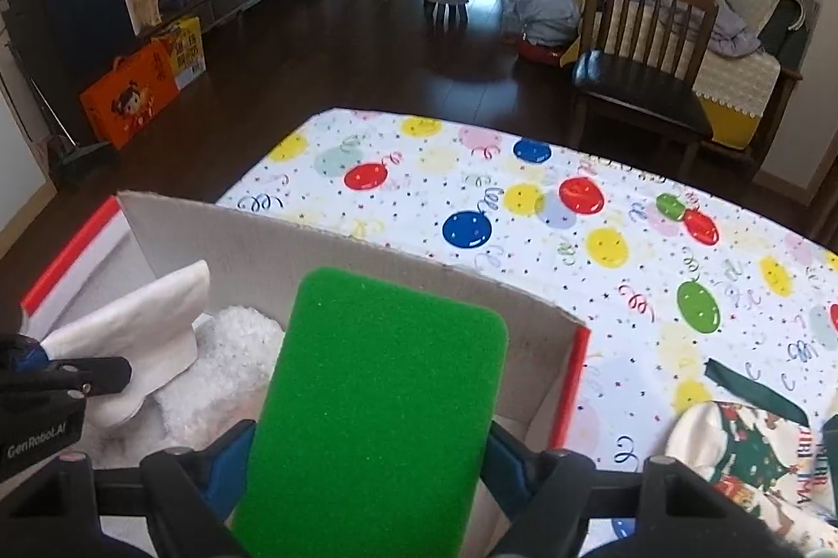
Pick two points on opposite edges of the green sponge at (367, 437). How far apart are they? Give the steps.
True size ≈ 6.4 cm
Edges: (262, 410), (479, 467)
Size in pixels = √((479 - 262)² + (467 - 410)²) = 224 px
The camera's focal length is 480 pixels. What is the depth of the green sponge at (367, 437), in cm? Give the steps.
Depth = focal length × true size / size in pixels = 480 × 6.4 / 224 = 13.7 cm
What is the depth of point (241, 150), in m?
1.677
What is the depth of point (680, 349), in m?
0.297
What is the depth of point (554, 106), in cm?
179.6
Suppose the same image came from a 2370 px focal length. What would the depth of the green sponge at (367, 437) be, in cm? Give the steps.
Depth = focal length × true size / size in pixels = 2370 × 6.4 / 224 = 67.7 cm
